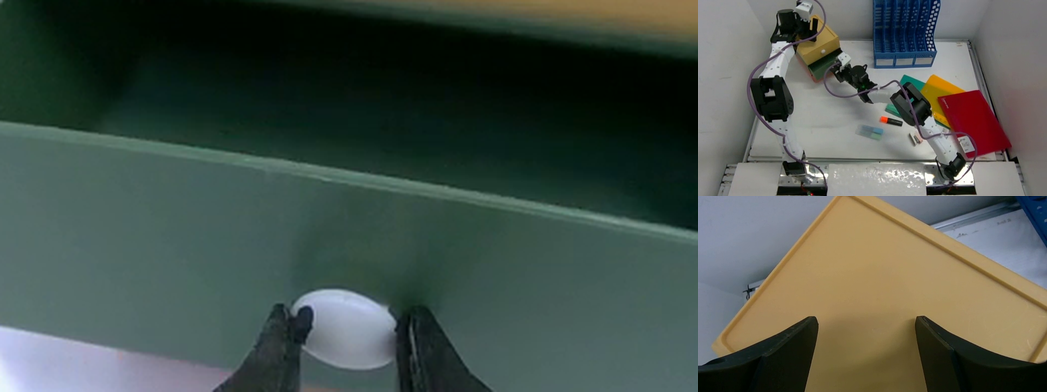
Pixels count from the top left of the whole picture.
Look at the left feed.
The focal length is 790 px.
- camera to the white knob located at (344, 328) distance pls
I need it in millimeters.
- Around 136 mm.
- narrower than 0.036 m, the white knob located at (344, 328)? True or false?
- True.
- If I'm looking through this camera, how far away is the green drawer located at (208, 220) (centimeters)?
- Around 13.5 cm.
